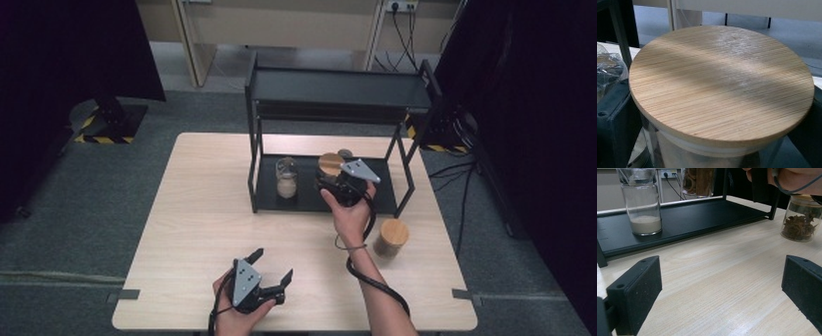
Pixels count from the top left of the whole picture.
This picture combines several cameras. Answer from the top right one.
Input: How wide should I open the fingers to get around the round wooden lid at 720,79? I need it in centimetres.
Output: approximately 5.5 centimetres
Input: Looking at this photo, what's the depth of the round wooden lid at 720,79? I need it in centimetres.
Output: approximately 6.5 centimetres
